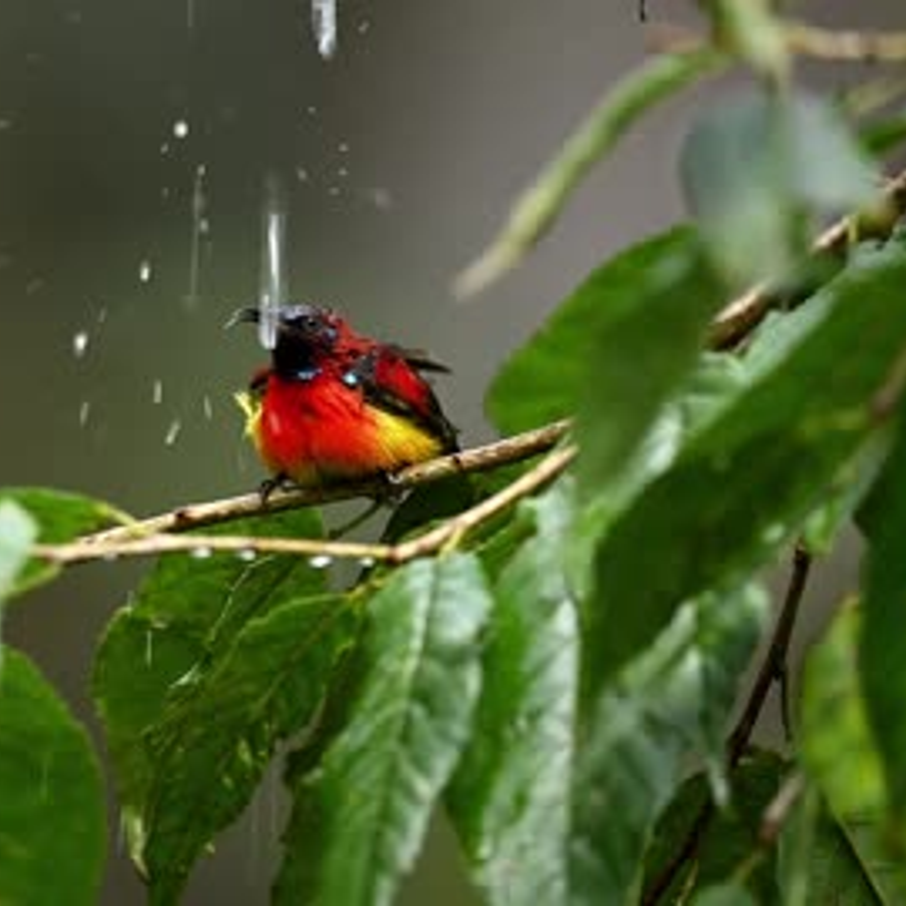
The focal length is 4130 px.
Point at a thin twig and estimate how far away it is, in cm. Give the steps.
Pixel: (303, 541)
Opposite edges: (41, 555), (572, 461)
Apparent size = sqrt((572 - 41)^2 + (555 - 461)^2) = 539 px
True size: about 13.4 cm
Distance from the camera = focal length * true size / apparent size = 4130 * 13.4 / 539 = 102.7 cm
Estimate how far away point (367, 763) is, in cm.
101.3
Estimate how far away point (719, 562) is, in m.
0.940
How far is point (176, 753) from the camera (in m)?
1.094
